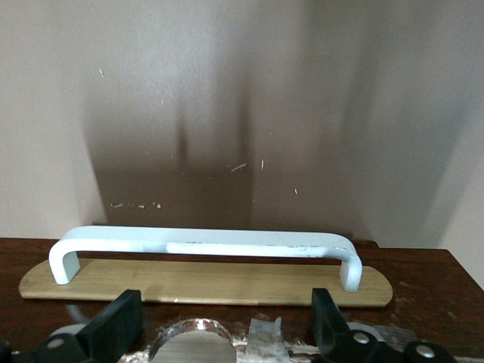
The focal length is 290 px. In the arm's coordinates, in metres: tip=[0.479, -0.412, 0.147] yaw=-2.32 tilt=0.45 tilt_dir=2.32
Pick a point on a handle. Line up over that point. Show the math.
Handle: at (221, 242)
Where the gripper would land: (238, 168)
Offset right in the picture ≈ -0.005 m
Offset up in the picture ≈ 0.012 m (measured parallel to the ground, though from here the point appears below the landing spot)
Picture right, in the arm's axes = (cos(yaw), sin(yaw)) = (cos(-2.32), sin(-2.32)) = (-0.681, -0.732)
Picture up, in the arm's axes = (-sin(yaw), cos(yaw)) = (0.732, -0.681)
Move = offset right × picture right + offset up × picture up = -0.005 × (-0.681, -0.732) + 0.012 × (0.732, -0.681) = (0.012, -0.005) m
New position = tip + move = (0.479, -0.412) + (0.012, -0.005) = (0.491, -0.417) m
Distance to move = √(0.012² + (-0.005)²) = 0.013 m
Already lined up (within 0.02 m)? 0.013 < 0.02, so yes
